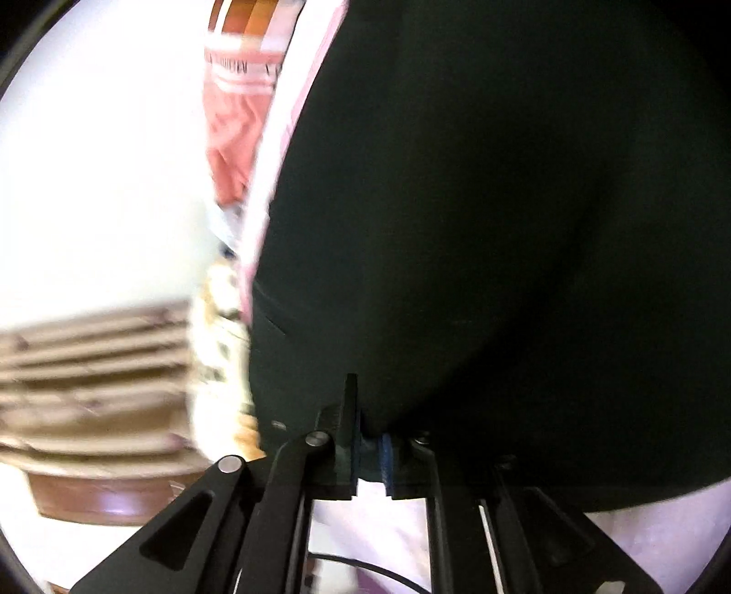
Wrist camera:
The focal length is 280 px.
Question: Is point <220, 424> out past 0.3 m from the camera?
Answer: yes

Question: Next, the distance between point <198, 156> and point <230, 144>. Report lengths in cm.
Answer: around 22.4 cm

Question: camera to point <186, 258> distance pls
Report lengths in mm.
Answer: around 840 mm

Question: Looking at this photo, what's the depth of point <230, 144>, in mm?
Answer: around 386 mm

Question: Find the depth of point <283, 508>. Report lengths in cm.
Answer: around 5.0 cm

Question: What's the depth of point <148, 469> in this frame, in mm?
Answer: around 756 mm

